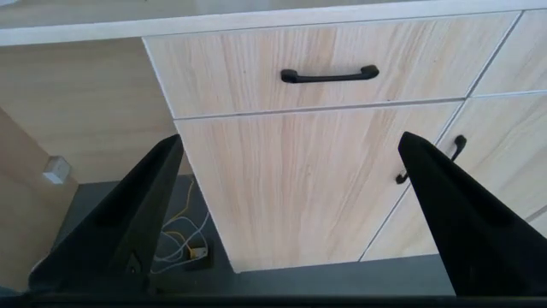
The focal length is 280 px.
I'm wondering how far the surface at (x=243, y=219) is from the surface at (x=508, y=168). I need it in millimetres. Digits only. 590
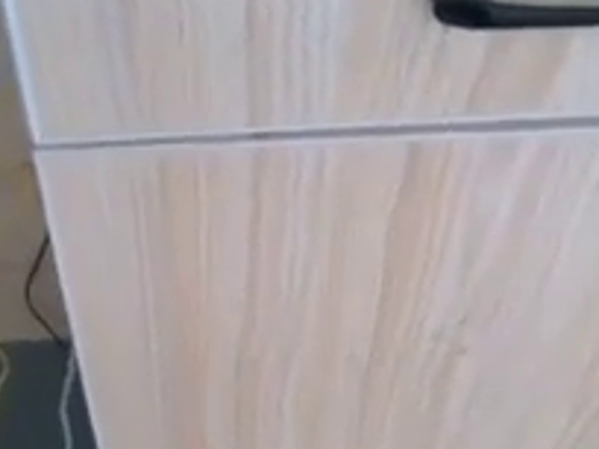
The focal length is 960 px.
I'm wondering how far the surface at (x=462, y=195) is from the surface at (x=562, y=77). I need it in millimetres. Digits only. 65
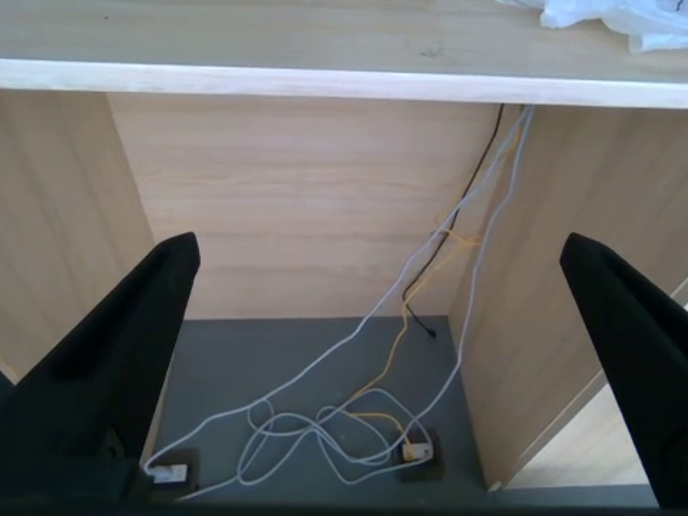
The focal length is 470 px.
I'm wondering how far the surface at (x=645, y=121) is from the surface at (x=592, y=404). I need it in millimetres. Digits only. 412
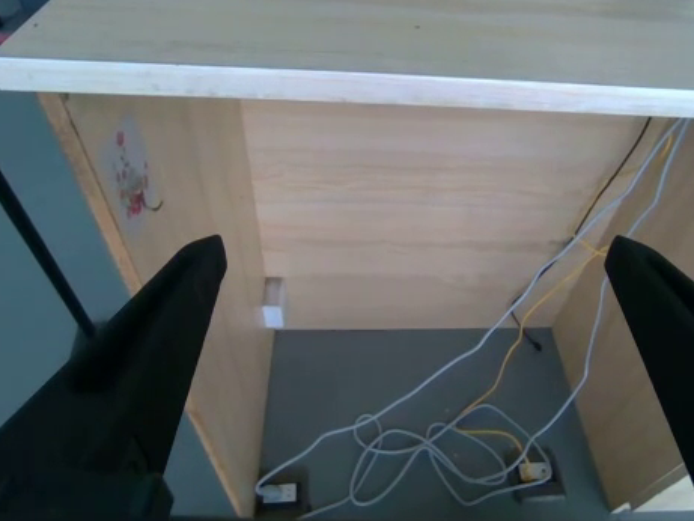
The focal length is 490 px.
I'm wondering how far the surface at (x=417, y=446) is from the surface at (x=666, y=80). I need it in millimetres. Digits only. 1013
